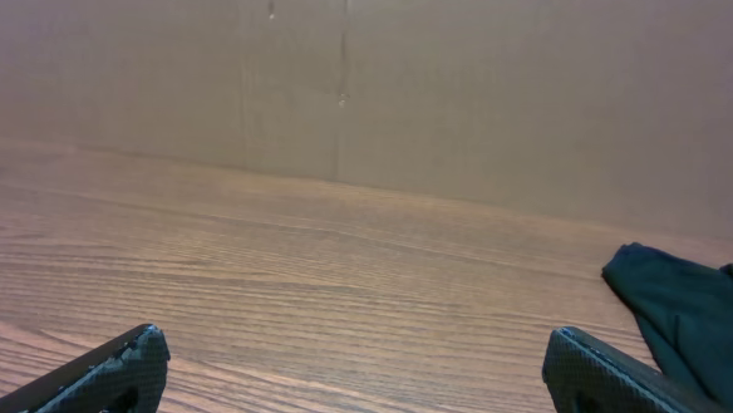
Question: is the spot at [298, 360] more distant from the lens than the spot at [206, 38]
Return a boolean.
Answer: false

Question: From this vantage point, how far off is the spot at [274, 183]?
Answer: about 61.0 cm

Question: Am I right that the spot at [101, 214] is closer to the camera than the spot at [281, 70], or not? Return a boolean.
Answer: true

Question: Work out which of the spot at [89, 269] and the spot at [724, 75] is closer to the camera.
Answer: the spot at [89, 269]

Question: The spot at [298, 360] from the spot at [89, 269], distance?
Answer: about 23.5 cm

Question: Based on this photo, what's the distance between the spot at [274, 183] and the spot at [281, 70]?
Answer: about 16.4 cm

